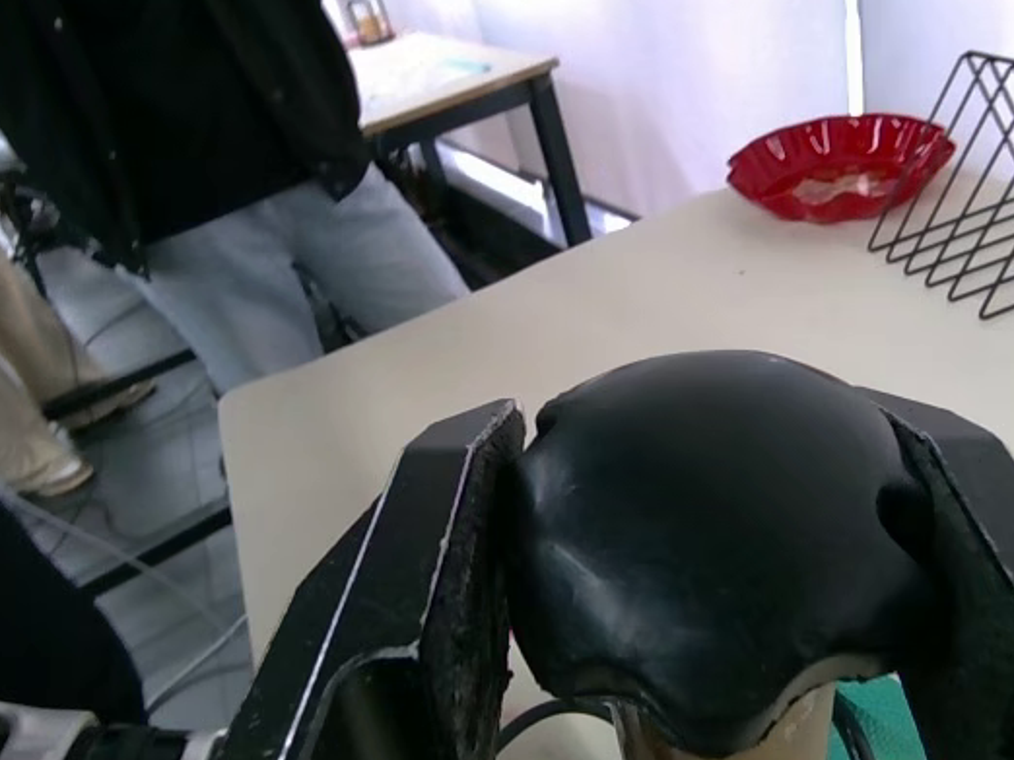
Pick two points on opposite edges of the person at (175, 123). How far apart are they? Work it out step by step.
Actual size: about 39.0 cm
Edges: (35, 182), (346, 54)
Apparent size = sqrt((346 - 35)^2 + (182 - 54)^2) = 336 px
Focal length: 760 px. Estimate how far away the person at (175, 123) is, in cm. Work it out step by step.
Depth = focal length * actual size / apparent size = 760 * 39.0 / 336 = 88.2 cm
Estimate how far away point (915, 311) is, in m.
0.597
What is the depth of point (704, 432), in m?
0.072
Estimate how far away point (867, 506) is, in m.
0.068
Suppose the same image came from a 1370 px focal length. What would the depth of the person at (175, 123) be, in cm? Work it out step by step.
Depth = focal length * actual size / apparent size = 1370 * 39.0 / 336 = 159.0 cm
